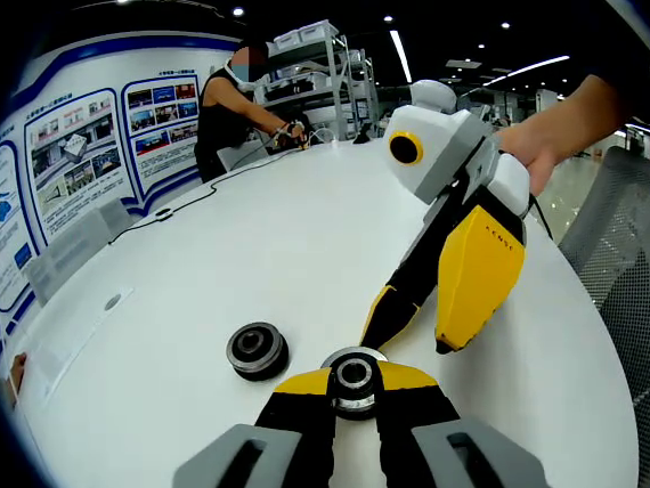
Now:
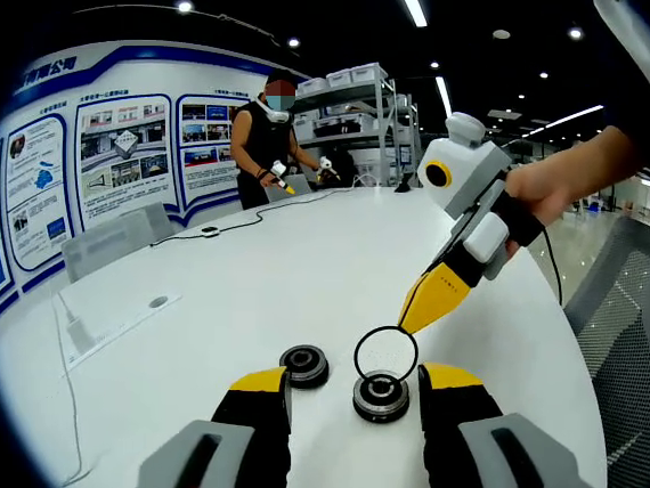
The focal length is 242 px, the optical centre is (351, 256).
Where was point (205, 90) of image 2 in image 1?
[150, 74]
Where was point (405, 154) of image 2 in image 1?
[362, 109]
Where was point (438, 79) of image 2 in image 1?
[392, 32]
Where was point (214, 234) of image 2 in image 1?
[168, 215]
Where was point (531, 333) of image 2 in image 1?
[529, 278]
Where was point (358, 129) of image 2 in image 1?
[311, 87]
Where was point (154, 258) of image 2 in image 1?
[109, 255]
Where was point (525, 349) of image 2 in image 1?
[526, 297]
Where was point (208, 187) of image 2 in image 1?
[163, 171]
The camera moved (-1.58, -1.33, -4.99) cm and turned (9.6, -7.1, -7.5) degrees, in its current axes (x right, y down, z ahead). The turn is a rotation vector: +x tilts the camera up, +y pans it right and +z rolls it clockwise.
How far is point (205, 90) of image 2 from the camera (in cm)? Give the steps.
In image 1: (150, 74)
Lens distortion: too large to triangulate
Depth ≈ 158.6 cm
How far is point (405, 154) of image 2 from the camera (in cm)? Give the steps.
In image 1: (362, 109)
Lens distortion: too large to triangulate
Depth ≈ 349.3 cm
